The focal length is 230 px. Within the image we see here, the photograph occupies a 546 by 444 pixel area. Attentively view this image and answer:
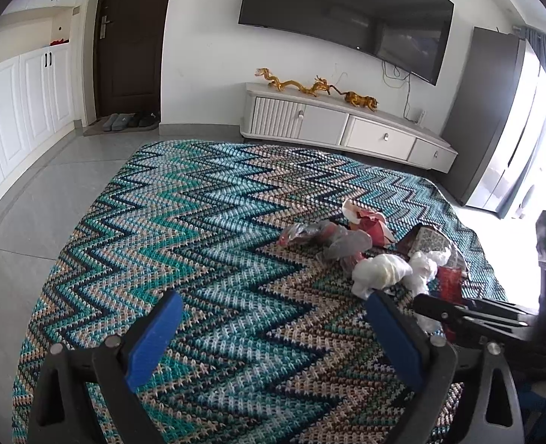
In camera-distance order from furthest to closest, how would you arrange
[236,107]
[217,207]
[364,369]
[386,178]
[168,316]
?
1. [236,107]
2. [386,178]
3. [217,207]
4. [364,369]
5. [168,316]

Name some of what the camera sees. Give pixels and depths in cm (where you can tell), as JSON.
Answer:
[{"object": "white TV cabinet", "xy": [339, 123], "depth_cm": 131.1}, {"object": "dark door", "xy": [128, 44]}]

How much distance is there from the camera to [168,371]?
0.120 m

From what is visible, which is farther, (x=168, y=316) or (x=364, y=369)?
(x=364, y=369)

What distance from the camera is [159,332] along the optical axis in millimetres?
80

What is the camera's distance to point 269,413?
11.1cm

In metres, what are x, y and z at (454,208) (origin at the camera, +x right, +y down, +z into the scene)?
(1.502, -0.123, 1.482)

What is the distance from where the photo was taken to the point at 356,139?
1403 millimetres

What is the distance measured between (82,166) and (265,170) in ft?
4.823

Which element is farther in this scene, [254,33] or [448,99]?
[448,99]

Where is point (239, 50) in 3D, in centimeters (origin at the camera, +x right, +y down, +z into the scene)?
(-21.1, -108.3, 115.4)

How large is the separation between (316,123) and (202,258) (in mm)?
1309

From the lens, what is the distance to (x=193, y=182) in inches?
10.88

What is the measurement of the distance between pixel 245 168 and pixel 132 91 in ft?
7.235

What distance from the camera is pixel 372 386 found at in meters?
0.130

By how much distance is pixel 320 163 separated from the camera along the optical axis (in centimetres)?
36.9

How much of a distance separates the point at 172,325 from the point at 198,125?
164.4cm

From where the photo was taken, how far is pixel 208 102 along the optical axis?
1383 mm
